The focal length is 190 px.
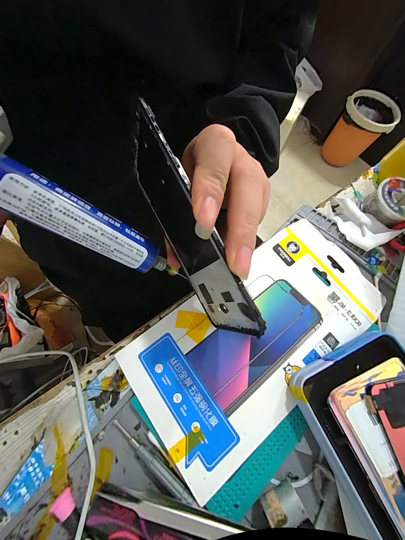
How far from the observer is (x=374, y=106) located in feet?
3.380

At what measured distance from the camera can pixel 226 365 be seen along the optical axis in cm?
16.0

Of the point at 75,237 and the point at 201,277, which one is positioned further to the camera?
the point at 201,277

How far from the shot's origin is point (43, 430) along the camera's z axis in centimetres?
14.9

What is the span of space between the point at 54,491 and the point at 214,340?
0.488ft

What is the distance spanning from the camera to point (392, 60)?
94.1 centimetres

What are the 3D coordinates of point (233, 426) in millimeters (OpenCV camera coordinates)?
(24, 119, 146)

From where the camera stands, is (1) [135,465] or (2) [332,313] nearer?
(1) [135,465]

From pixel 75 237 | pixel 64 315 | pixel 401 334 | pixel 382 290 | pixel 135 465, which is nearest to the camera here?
pixel 75 237

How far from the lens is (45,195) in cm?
9.9

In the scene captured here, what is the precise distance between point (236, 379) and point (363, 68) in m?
1.537

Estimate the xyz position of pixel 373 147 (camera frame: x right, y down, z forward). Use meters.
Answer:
(0.944, -0.678, 1.057)

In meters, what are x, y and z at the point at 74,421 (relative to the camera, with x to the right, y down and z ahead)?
(-0.100, 0.118, 0.150)

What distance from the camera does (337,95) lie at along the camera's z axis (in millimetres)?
1042

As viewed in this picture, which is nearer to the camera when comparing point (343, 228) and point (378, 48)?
point (343, 228)

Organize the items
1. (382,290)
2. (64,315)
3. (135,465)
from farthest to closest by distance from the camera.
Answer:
1. (64,315)
2. (382,290)
3. (135,465)

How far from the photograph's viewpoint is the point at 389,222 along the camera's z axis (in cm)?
21.0

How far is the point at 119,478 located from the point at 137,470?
1.3cm

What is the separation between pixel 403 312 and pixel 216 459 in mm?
198

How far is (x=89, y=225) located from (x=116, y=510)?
0.183 meters

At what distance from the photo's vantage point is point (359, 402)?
14.1 centimetres

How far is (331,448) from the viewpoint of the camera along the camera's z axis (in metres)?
0.132
